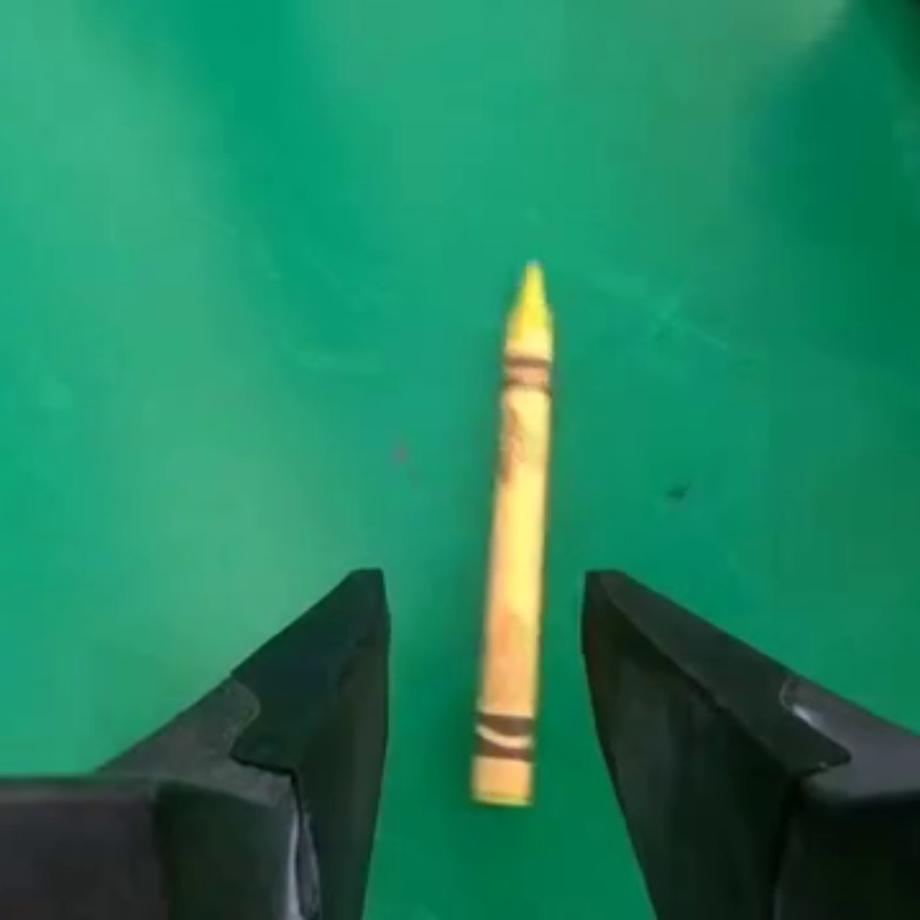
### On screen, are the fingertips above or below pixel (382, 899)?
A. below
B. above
B

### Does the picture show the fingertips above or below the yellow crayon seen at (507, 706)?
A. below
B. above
B

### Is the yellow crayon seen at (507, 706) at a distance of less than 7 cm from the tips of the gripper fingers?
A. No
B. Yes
B

